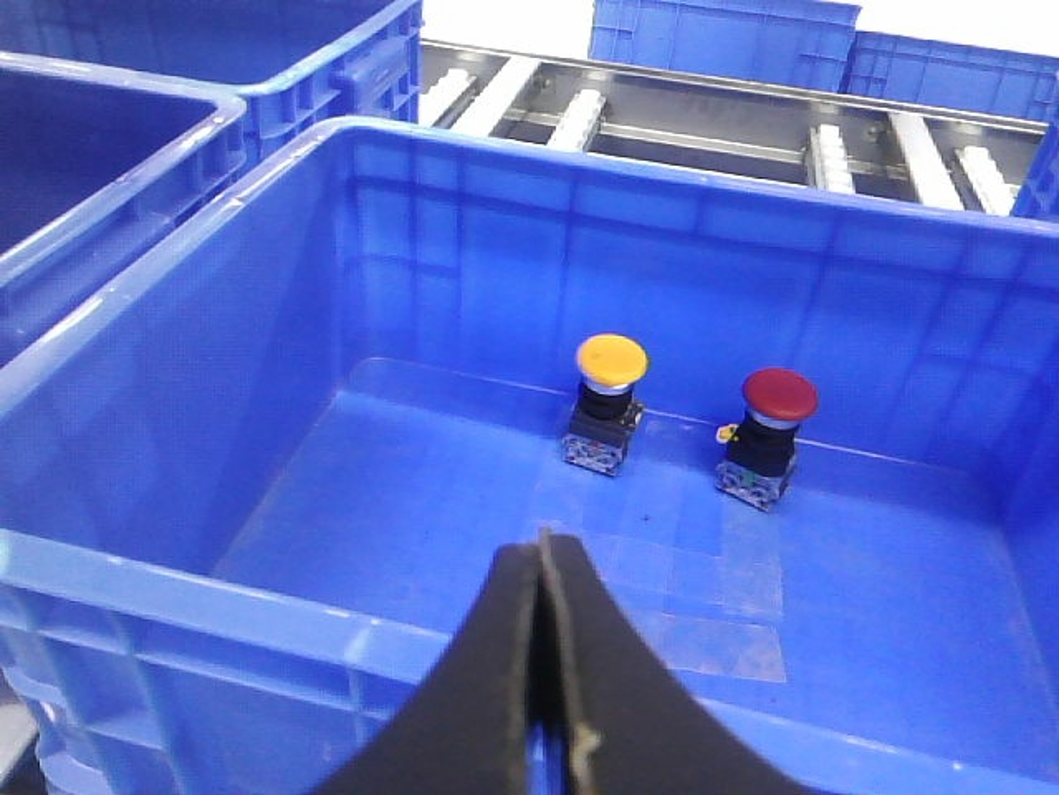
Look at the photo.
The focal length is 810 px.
Query: If the camera image were flipped horizontally, on which side of the red button at pixel <778, 393> would the yellow button at pixel <613, 360> appear, right or left?
(A) right (B) left
Result: (A) right
Query: Which side of the frame, right or left, is free of the red button at pixel <778, 393>?
(A) left (B) right
Result: (A) left
